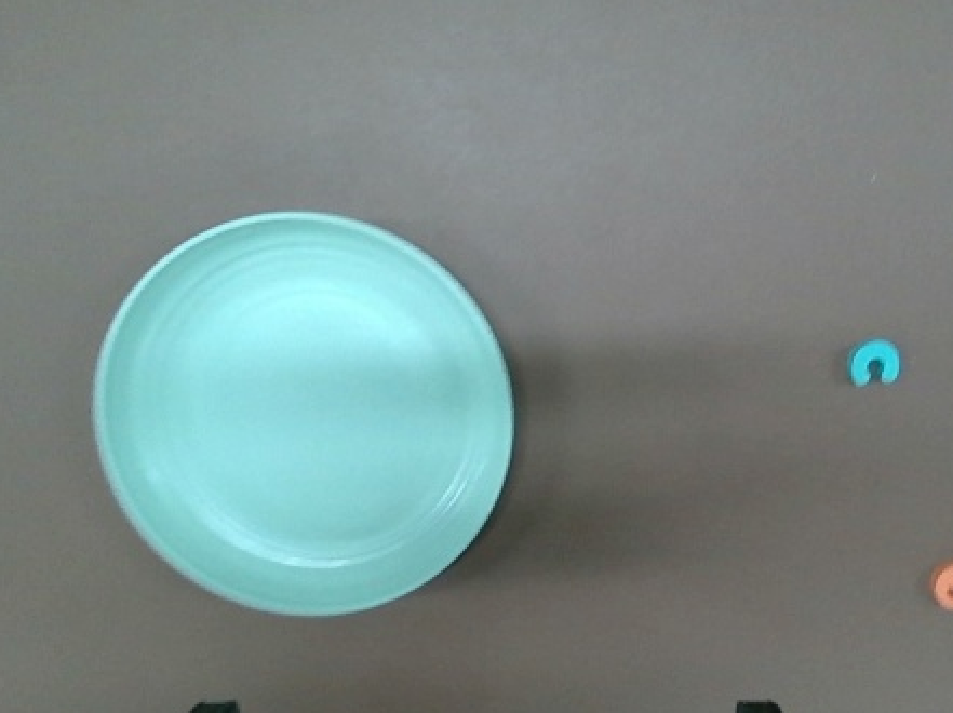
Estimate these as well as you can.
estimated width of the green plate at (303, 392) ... 20 cm
